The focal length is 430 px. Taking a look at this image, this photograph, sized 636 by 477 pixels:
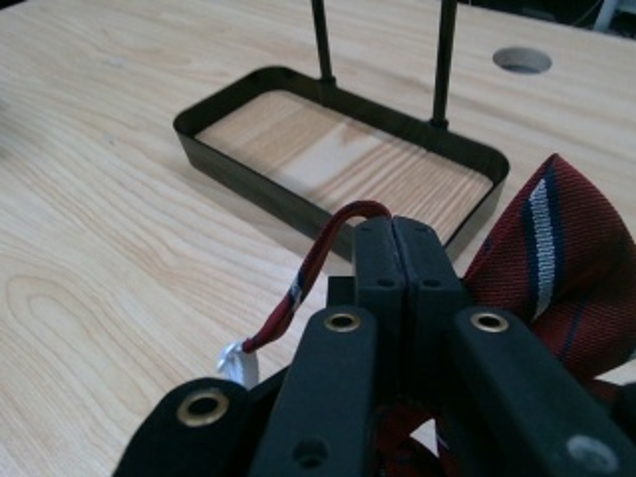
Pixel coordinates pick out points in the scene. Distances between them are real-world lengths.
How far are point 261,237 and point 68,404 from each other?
12.0 cm

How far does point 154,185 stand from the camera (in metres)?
0.294

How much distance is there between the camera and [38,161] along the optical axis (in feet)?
1.067

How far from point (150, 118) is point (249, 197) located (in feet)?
0.453

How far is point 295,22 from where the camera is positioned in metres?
0.444

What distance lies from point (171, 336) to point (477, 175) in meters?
0.192

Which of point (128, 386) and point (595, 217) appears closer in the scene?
point (595, 217)

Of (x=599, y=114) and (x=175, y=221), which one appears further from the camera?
(x=599, y=114)

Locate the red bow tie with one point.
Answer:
(573, 269)

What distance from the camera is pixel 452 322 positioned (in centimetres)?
7.1

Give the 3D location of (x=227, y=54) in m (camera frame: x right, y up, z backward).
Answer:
(-0.083, 0.172, -0.410)

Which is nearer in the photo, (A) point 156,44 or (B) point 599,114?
(B) point 599,114

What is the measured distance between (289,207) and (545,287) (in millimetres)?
169

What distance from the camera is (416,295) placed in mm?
77

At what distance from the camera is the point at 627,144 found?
0.900 ft

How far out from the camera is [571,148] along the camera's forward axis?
27.7 cm

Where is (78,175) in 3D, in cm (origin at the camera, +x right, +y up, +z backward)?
(-16.3, 4.3, -31.0)

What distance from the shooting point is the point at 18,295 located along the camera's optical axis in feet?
0.802
